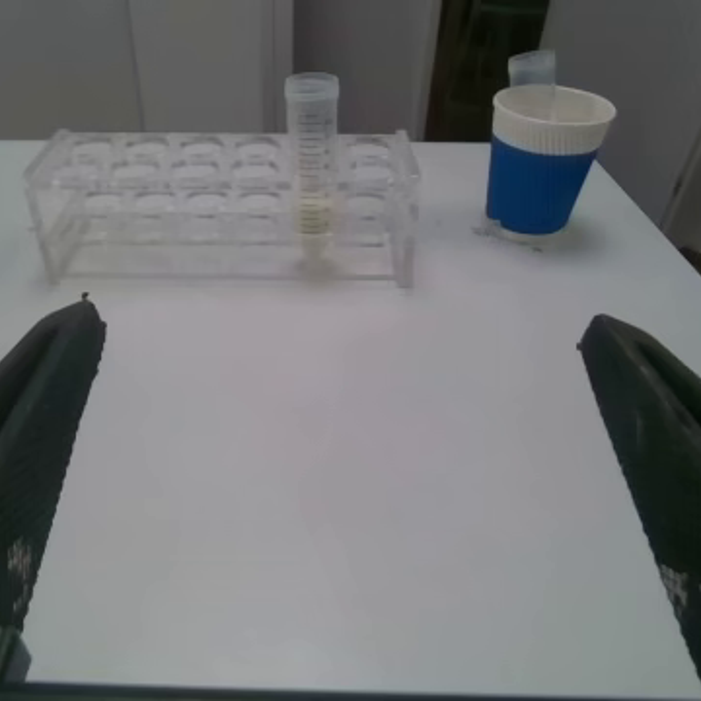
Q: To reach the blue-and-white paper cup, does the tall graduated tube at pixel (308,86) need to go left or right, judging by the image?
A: right
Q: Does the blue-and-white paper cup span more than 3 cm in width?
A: yes
